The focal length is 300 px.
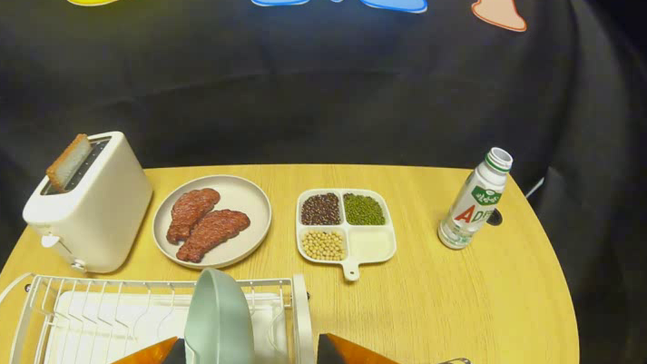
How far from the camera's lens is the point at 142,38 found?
42.9cm

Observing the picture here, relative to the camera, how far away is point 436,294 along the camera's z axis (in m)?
0.391

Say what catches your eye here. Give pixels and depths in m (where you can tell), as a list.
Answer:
- white wire dish rack [93, 321]
- round wooden table [465, 312]: 0.364 m
- pale green plate [216, 362]
- small bottle [475, 199]: 0.390 m
- white toaster [89, 208]: 0.304 m

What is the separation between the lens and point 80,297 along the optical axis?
0.302 m

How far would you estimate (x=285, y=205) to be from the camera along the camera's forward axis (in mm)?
522

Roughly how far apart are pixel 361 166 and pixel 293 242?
26.7 cm

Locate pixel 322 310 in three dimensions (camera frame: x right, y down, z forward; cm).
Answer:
(0.5, 19.4, 36.2)

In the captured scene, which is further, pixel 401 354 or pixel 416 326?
pixel 416 326

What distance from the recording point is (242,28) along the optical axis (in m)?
0.472

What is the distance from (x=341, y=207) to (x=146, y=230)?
0.347m

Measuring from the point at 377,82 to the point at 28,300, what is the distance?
0.763 m

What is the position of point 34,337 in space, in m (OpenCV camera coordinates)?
(-0.436, 0.263, 0.226)

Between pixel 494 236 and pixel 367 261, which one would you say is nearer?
pixel 367 261

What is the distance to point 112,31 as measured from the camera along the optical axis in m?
0.395

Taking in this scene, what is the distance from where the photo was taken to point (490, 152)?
0.371 metres

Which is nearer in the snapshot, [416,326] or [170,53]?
[416,326]

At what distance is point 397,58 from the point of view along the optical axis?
560 mm

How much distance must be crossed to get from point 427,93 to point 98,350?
2.663 feet
